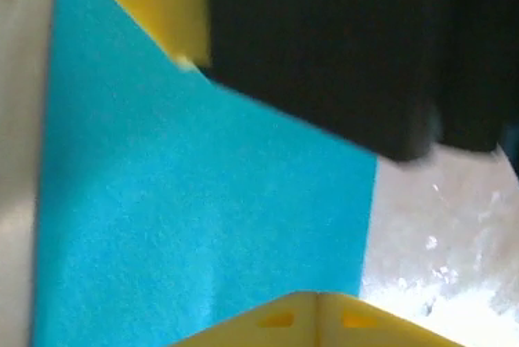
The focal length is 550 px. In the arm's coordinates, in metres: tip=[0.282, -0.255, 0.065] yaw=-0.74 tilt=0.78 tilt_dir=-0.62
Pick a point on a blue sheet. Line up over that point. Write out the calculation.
Blue sheet: at (193, 206)
Spot straight below the gripper: (168, 212)
Offset right in the picture: about 0.007 m
Offset up in the picture: about -0.002 m
Picture right, in the arm's axes = (cos(yaw), sin(yaw)) = (cos(-0.74), sin(-0.74)) = (0.738, -0.674)
Picture up, in the arm's axes = (-sin(yaw), cos(yaw)) = (0.674, 0.738)
Move = offset right * picture right + offset up * picture up = 0.007 * (0.738, -0.674) + (-0.002) * (0.674, 0.738) = (0.004, -0.006) m
Target = tip + move = (0.282, -0.255) + (0.004, -0.006) = (0.286, -0.261) m
Length of the move = sqrt(0.004^2 + (-0.006)^2) = 0.007 m
Lined up before the move (within 0.02 m)? 0.007 < 0.02, so yes
